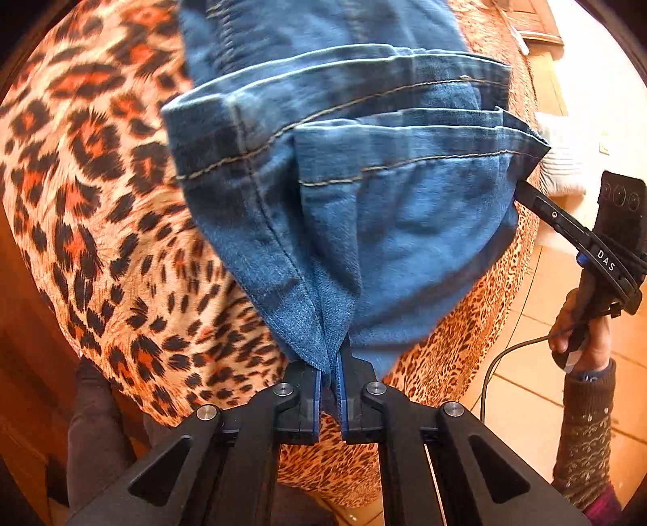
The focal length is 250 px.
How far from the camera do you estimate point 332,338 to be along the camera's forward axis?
0.102m
